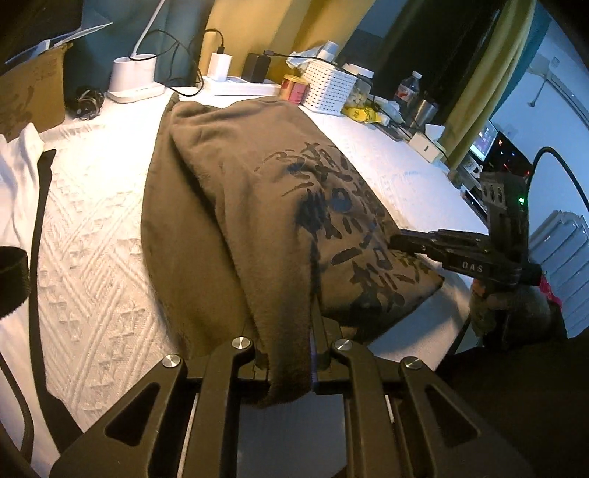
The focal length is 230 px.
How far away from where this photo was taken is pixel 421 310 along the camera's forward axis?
7.76 inches

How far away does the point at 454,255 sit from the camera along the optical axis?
167 mm

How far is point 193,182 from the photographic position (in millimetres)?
168

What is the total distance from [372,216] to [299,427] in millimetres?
197

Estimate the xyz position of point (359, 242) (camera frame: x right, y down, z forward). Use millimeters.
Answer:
(55, -1, 184)

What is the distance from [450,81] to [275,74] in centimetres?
91.3

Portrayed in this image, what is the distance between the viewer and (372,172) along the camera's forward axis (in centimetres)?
34.3

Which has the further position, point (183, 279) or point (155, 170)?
point (155, 170)

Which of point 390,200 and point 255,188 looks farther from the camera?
point 390,200

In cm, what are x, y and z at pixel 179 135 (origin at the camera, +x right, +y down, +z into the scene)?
(-11.0, -10.5, 18.1)

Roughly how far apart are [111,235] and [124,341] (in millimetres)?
79

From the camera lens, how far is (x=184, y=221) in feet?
0.481

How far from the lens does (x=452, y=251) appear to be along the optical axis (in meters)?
0.170

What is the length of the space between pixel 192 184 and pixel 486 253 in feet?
0.914

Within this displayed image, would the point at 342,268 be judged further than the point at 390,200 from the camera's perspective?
No

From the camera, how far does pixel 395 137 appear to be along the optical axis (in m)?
0.533

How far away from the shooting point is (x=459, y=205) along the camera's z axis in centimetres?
43.6

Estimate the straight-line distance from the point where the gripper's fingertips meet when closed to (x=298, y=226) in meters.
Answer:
0.047

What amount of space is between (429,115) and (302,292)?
0.763 meters

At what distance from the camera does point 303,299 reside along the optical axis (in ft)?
0.385

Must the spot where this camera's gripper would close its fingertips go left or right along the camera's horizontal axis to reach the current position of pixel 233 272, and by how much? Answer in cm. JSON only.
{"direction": "left", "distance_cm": 3.6}

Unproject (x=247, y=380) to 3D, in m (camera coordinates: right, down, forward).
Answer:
(-0.016, 0.047, 0.066)

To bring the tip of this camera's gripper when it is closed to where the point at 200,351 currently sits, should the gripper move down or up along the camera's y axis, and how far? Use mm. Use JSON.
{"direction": "down", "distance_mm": 23}

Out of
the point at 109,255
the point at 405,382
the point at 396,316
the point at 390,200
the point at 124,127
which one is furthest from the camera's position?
the point at 390,200

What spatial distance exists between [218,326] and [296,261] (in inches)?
2.26

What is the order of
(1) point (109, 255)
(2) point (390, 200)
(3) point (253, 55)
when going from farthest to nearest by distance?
1. (3) point (253, 55)
2. (2) point (390, 200)
3. (1) point (109, 255)

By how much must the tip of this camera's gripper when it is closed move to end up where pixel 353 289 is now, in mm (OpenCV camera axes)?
(40, -4, 14)
